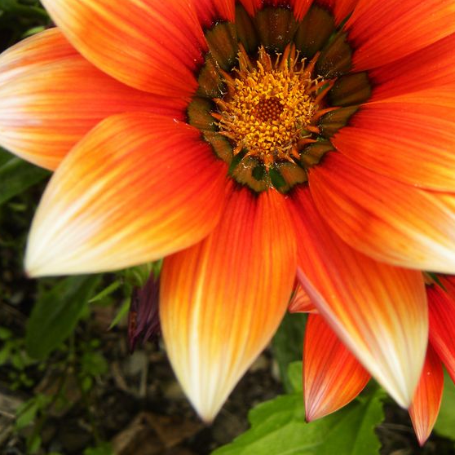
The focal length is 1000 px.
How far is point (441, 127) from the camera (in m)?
0.122
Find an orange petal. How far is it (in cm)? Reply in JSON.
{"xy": [454, 143], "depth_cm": 12.0}
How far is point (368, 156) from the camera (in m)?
0.129
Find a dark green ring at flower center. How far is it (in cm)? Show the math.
Pixel: (275, 101)
Edges: (239, 183), (312, 6)
Size in the image = √((312 − 239)² + (183 − 6)²) = 191 px
True size ≈ 2.9 cm
Depth = focal length × true size ÷ size in the image = 1000 × 2.9 ÷ 191 = 15.2 cm
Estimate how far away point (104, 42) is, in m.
0.119
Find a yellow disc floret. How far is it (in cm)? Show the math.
Pixel: (271, 105)
Edges: (247, 153), (298, 53)
Size in the image = √((298 − 247)² + (153 − 53)²) = 112 px
True size ≈ 1.7 cm
Depth = focal length × true size ÷ size in the image = 1000 × 1.7 ÷ 112 = 15.2 cm
